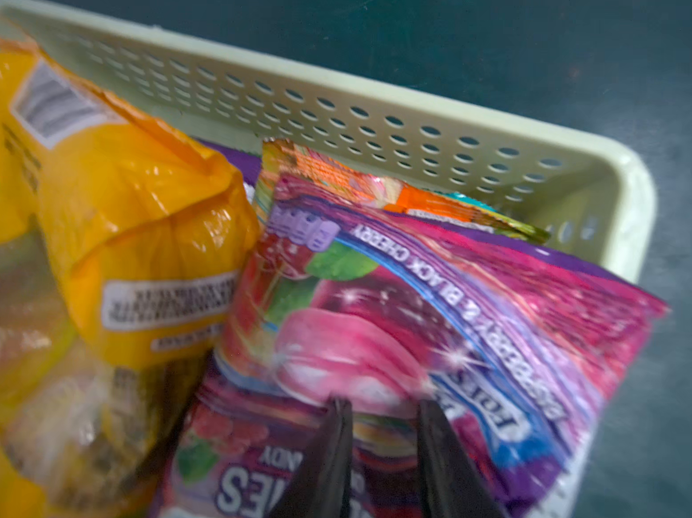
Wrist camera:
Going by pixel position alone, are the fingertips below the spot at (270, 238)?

Yep.

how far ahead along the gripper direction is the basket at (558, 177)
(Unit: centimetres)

Counting only the direction the gripper points, the basket at (558, 177) is ahead of the jaw tips by 4.6 centimetres.

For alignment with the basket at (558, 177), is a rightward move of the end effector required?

yep

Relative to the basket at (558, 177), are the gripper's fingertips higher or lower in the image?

The gripper's fingertips are lower in the image.

